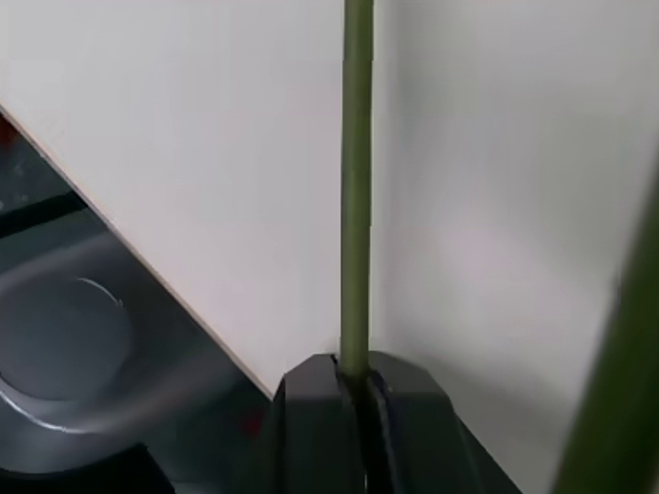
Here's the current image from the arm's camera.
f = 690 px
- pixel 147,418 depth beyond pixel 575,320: 16.7 cm.
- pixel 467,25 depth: 9.6 cm.
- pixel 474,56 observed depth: 9.6 cm.
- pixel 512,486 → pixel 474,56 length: 5.7 cm.
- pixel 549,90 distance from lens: 9.4 cm.
